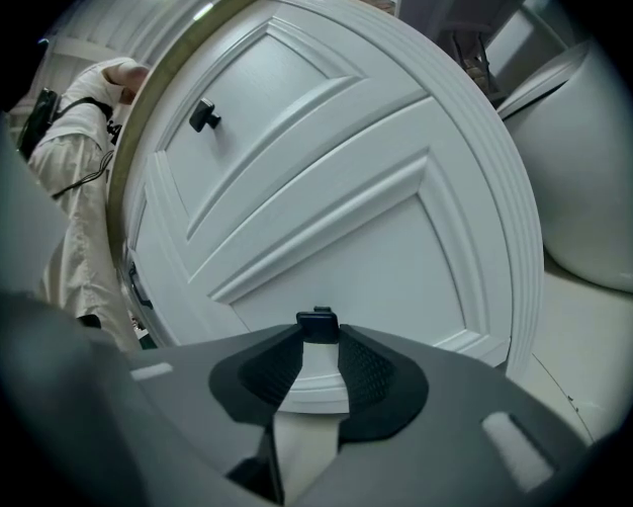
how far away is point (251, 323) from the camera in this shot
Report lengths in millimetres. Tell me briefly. That's 139 millimeters.
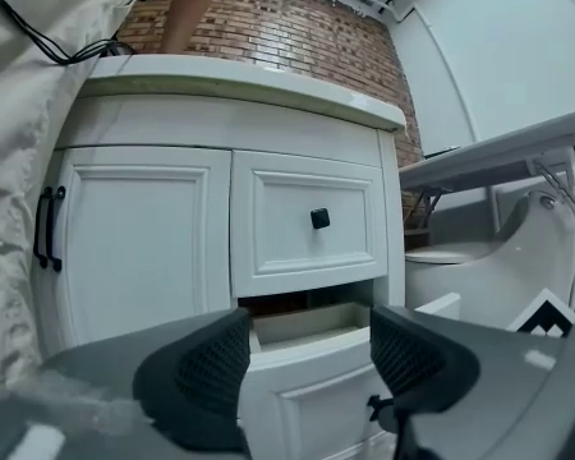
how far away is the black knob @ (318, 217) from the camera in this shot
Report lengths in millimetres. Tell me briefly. That's 289 millimeters.
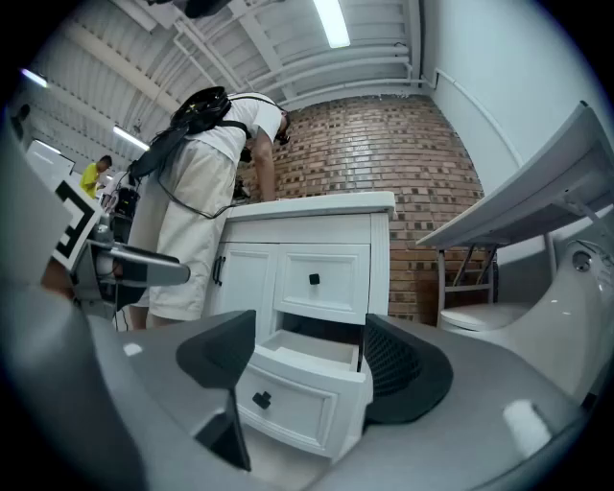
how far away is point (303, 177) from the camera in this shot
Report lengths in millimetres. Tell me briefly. That's 1075 millimeters.
